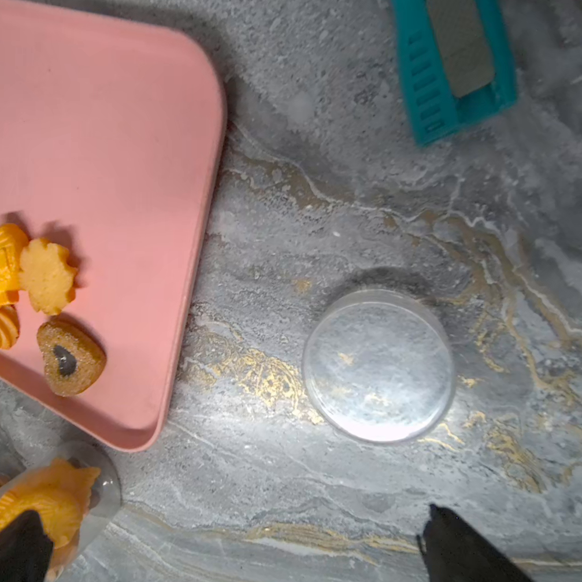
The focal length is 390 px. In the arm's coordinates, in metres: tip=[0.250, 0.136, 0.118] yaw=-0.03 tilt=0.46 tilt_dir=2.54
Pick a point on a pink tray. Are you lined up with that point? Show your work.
Pink tray: pixel (42, 116)
Going straight down, the gripper lands at: (327, 374)
Gap right in the image ≈ -0.173 m
Gap up in the image ≈ 0.124 m
Image right, in the arm's axes = (cos(yaw), sin(yaw)) = (cos(-0.03), sin(-0.03)) = (1.000, -0.030)
Image up, in the arm's axes = (-sin(yaw), cos(yaw)) = (0.030, 1.000)
Move = gap right × image right + gap up × image up = -0.173 × (1.000, -0.030) + 0.124 × (0.030, 1.000) = (-0.169, 0.129) m
Target = tip + move = (0.250, 0.136) + (-0.169, 0.129) = (0.081, 0.265) m
Distance to move = √((-0.169)² + 0.129²) = 0.213 m
Lined up (within 0.02 m)? 0.213 ≥ 0.02, so no
